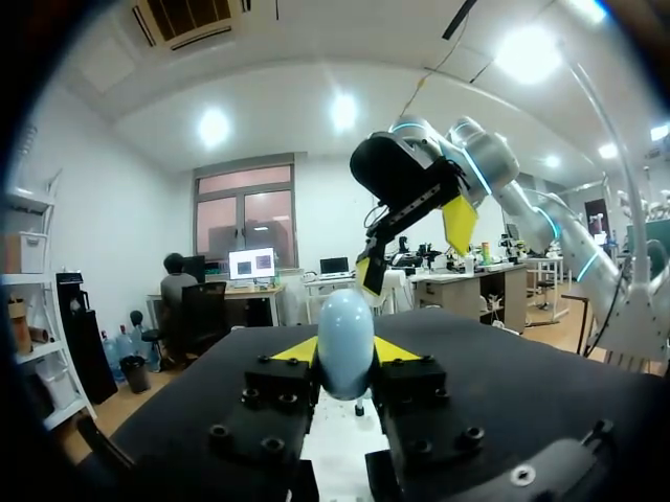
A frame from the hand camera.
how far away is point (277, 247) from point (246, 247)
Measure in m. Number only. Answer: 0.46
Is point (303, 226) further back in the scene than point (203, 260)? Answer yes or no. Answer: yes
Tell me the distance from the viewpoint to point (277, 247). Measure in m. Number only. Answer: 2.85
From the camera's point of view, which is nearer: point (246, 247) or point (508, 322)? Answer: point (508, 322)
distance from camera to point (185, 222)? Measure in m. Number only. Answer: 2.70
